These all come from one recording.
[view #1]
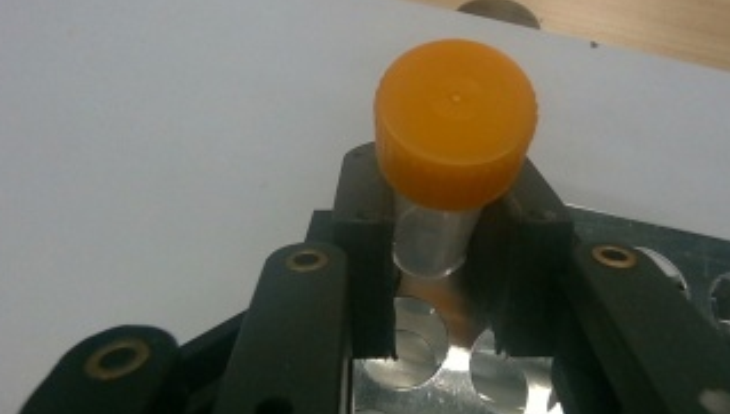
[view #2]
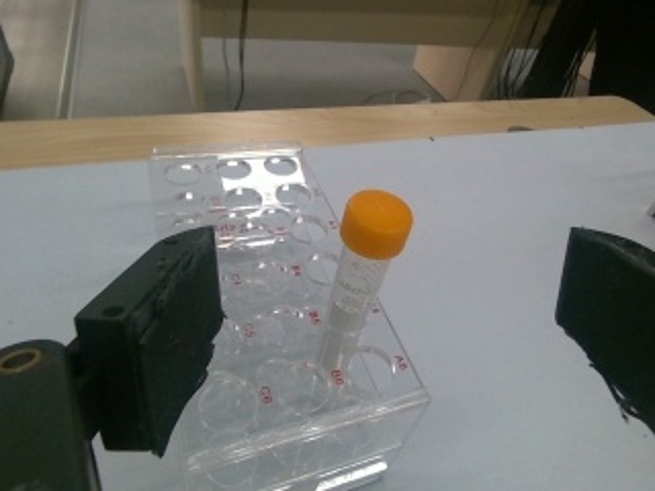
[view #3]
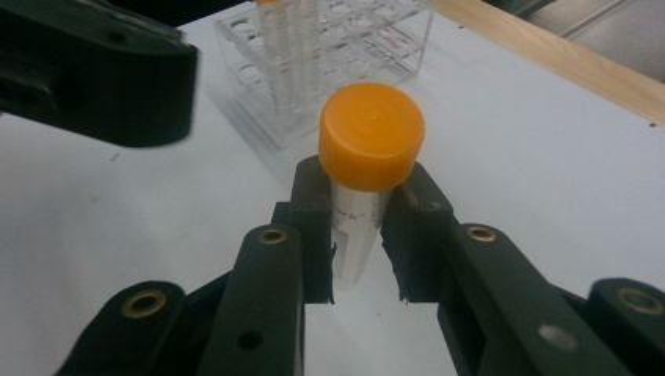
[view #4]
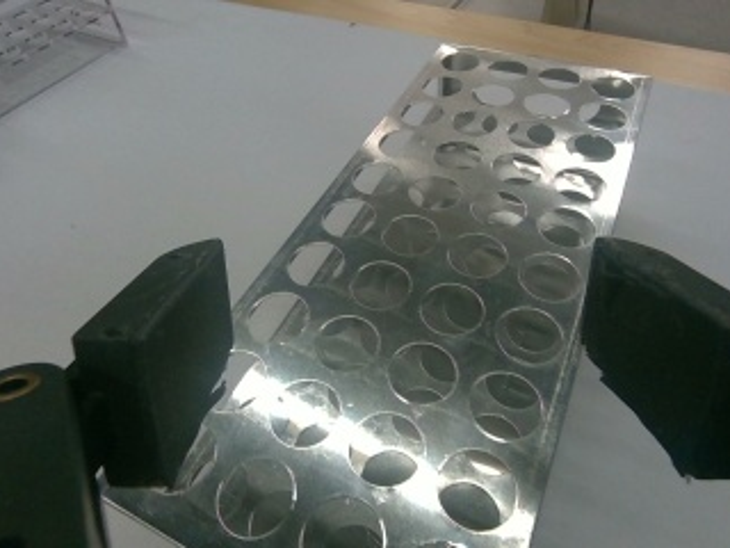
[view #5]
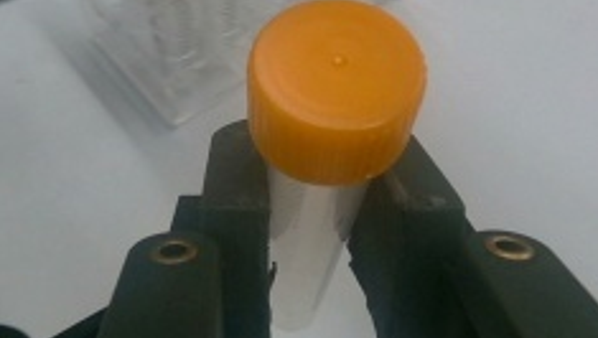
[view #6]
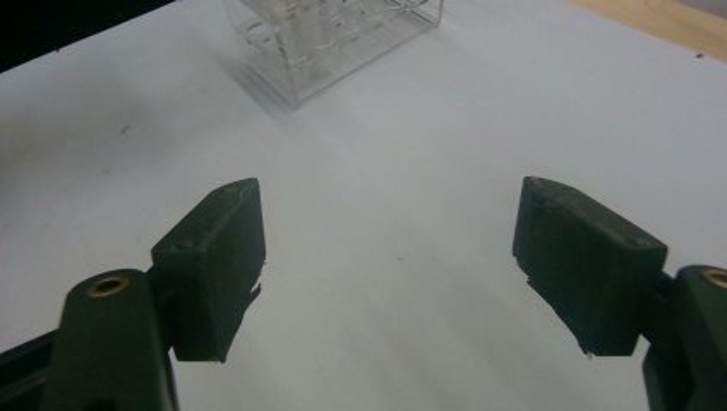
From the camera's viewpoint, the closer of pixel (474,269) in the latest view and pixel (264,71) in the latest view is pixel (474,269) in the latest view.
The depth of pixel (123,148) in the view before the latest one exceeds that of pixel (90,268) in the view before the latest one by 3 centimeters.
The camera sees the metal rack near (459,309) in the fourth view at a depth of 15 centimeters.
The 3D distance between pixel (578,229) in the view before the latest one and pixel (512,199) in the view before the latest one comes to 3 centimeters.
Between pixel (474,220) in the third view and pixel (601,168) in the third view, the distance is 12 centimeters.
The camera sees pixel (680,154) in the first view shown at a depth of 20 centimeters.
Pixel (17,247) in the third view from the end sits 29 centimeters from the camera.
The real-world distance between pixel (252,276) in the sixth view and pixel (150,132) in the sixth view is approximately 24 centimeters.
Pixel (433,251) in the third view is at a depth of 8 centimeters.
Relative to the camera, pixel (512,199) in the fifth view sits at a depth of 24 centimeters.
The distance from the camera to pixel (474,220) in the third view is 23 centimeters.
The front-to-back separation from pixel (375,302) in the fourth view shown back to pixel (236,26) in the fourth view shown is 29 centimeters.
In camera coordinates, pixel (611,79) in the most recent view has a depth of 27 centimeters.
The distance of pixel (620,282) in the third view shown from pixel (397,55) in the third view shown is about 27 centimeters.
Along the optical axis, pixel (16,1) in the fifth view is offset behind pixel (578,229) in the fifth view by 7 centimeters.
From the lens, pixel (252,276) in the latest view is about 9 centimeters away.
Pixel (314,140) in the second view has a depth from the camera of 42 centimeters.
